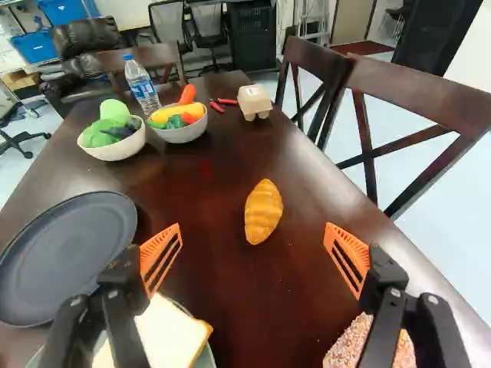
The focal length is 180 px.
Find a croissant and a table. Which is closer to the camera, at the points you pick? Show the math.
Croissant: pixel (262, 211), depth ~ 31.1 cm
Table: pixel (256, 307), depth ~ 25.4 cm
Depths: 25.4 < 31.1
Closer: table
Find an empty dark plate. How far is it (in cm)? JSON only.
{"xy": [70, 252], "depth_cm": 32.5}
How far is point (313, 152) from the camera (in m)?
0.467
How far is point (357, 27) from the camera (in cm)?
370.8
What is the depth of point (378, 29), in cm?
381.3
